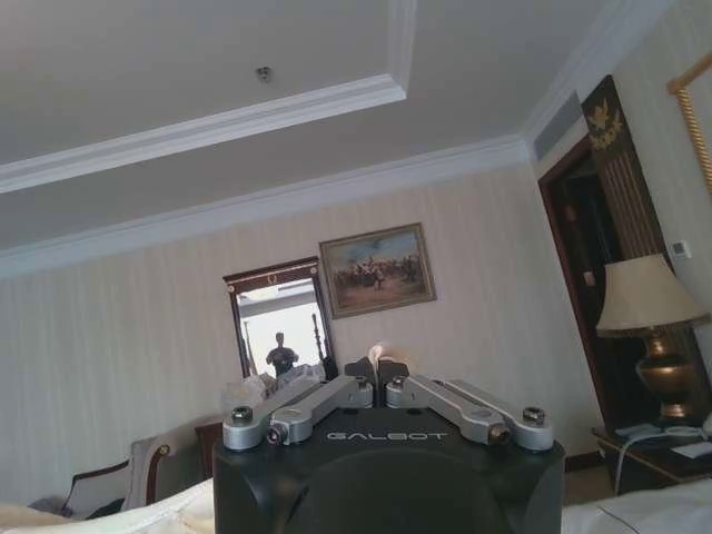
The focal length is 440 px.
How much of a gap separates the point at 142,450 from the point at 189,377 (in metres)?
0.782

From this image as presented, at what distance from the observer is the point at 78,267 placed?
354.9 centimetres

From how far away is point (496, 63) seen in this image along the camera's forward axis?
2.356 meters

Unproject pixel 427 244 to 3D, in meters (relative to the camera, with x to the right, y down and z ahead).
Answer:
(0.595, -0.201, 3.378)

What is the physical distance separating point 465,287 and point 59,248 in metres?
3.315

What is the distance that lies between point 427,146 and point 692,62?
1.752m

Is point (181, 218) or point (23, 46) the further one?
point (181, 218)

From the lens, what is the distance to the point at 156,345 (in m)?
3.418

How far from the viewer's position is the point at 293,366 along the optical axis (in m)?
3.274

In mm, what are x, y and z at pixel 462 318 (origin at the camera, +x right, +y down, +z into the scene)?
(840, 367, 3287)

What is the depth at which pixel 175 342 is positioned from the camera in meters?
3.412

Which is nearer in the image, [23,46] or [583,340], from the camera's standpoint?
[23,46]

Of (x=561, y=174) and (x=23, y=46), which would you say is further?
(x=561, y=174)

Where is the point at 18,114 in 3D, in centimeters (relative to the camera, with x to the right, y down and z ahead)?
(-162.5, -76.4, 210.7)

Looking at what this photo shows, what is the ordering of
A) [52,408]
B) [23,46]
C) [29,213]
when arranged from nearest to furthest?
[23,46], [29,213], [52,408]

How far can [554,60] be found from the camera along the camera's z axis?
8.029ft

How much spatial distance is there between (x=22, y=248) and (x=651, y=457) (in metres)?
4.378

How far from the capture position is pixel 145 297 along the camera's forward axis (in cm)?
347.6

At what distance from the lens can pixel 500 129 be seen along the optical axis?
3.253 meters

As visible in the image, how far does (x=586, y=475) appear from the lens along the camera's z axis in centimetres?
292.7

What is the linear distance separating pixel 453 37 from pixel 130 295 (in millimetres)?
2980

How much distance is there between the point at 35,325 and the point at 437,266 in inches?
129.02

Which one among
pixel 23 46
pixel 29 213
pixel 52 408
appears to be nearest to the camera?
pixel 23 46
